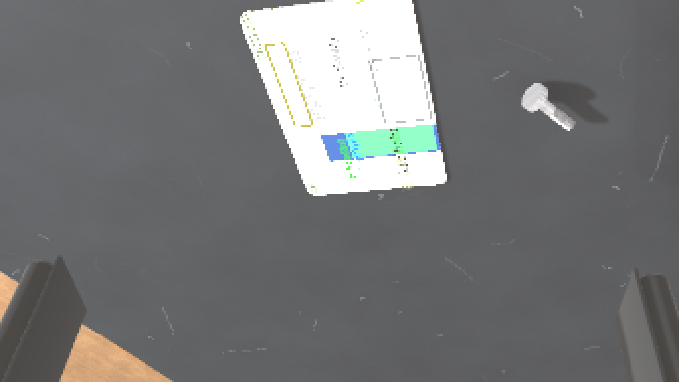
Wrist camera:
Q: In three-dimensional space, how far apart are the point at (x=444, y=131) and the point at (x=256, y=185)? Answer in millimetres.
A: about 77 millimetres
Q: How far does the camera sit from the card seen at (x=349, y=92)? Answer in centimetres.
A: about 25.1 centimetres
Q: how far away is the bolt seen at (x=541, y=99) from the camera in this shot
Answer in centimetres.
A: about 23.5 centimetres
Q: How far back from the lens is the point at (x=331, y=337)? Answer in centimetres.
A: about 37.3 centimetres
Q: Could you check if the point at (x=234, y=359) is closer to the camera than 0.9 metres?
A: yep
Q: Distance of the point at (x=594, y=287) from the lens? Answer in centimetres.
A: about 32.4 centimetres
